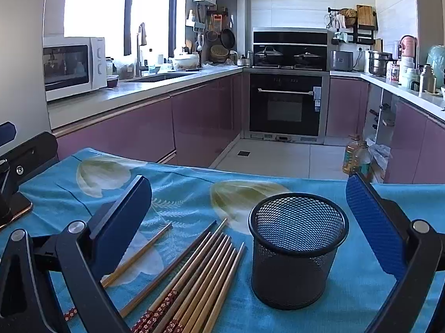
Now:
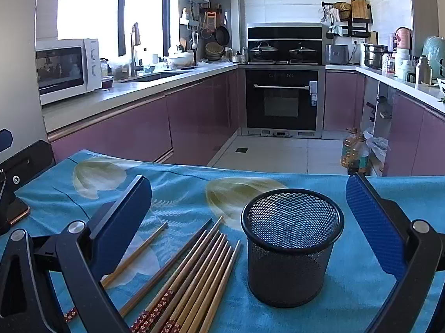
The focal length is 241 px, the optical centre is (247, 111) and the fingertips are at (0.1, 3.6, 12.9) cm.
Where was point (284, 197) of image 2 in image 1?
[290, 201]
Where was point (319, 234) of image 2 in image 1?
[324, 238]
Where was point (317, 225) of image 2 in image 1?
[322, 230]
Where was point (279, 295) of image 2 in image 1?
[282, 297]
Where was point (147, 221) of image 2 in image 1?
[151, 221]
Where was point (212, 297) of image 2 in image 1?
[215, 298]
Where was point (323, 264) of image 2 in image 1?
[326, 268]
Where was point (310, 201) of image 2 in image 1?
[316, 205]
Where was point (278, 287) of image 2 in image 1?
[281, 289]
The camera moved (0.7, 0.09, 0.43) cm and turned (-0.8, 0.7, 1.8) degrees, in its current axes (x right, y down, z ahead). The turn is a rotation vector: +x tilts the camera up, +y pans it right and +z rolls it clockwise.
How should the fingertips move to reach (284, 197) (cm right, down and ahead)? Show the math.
Same point in image 1: (290, 201)
Lens distortion: small
Without the rotation = (290, 201) rotated by (0.8, -0.7, -1.8) degrees = (289, 196)
Parallax in x = 289 - 284 = 5 px, too small to triangulate
Depth ≈ 22.5 cm
Right of the camera ≈ 3.6 cm
Down from the camera ≈ 8.5 cm
Offset = (right, down, depth) - fingertips = (3.6, 8.5, 22.5) - (0.1, 3.6, 12.9) = (3.5, 4.9, 9.6) cm
Between the fingers? no
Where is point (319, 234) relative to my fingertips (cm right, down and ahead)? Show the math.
Same point in image 1: (324, 238)
Lens distortion: too large to triangulate
Depth ≈ 19.1 cm
Right of the camera ≈ 6.6 cm
Down from the camera ≈ 11.2 cm
Offset = (right, down, depth) - fingertips = (6.6, 11.2, 19.1) - (0.1, 3.6, 12.9) = (6.5, 7.6, 6.2) cm
Between the fingers? no
